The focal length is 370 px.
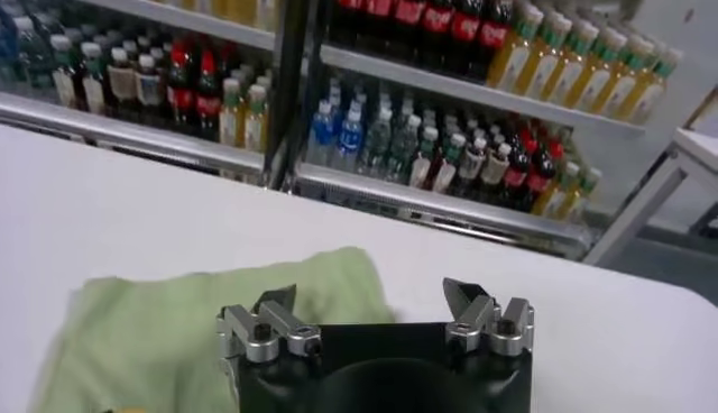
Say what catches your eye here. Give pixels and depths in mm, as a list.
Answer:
- sleeve (168,324): 195 mm

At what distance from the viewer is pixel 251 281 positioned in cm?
22.9

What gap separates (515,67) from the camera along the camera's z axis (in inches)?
36.35

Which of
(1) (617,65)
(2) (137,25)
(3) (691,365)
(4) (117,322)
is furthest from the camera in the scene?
(2) (137,25)

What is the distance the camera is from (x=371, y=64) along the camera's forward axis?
0.904 metres

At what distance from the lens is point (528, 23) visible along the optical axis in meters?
0.867

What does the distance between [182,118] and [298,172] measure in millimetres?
356

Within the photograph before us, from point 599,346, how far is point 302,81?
0.812 metres

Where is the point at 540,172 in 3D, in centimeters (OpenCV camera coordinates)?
(50.8, -11.1, 106.4)

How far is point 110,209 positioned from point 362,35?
2.655 feet

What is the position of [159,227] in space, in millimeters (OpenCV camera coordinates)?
(-134, 11, 245)

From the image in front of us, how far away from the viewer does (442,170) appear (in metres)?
1.070

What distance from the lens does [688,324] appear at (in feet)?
0.981

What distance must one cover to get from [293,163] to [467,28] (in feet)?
1.827

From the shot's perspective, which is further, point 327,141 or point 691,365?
point 327,141

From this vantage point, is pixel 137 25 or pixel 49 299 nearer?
pixel 49 299

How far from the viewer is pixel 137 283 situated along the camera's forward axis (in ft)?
0.688

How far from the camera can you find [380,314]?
0.765 ft
